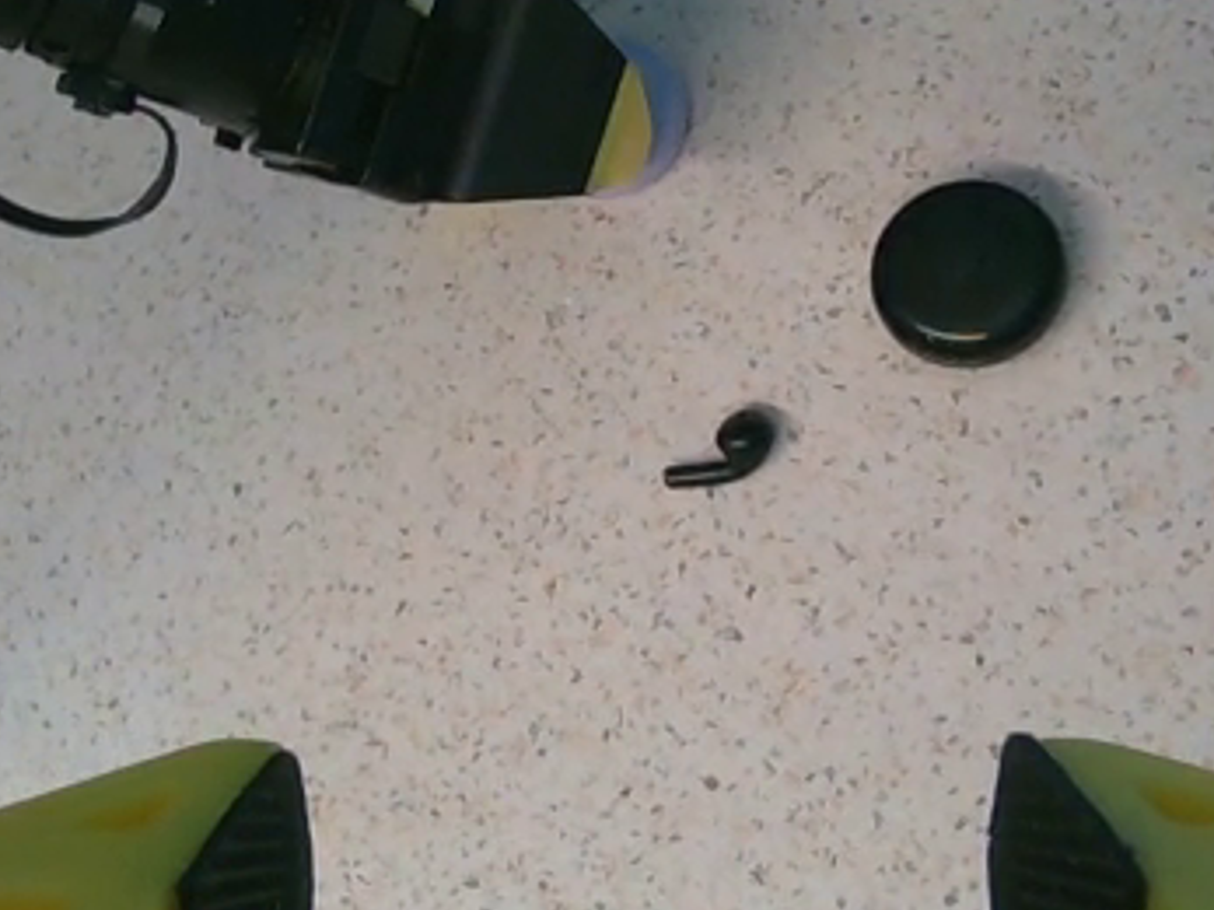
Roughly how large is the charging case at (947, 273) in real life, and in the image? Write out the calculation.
True size ≈ 4.8 cm
Edges: (872, 273), (1068, 273)
Size in pixels = 1068 - 872 = 196 px
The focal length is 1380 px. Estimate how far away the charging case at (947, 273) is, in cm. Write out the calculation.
Distance = focal length · true size / size in pixels = 1380 · 4.8 / 196 = 33.8 cm
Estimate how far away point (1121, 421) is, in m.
0.333
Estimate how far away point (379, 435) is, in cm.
41.5
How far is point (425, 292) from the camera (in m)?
0.426
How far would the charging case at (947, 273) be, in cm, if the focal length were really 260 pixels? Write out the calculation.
Distance = focal length · true size / size in pixels = 260 · 4.8 / 196 = 6.4 cm
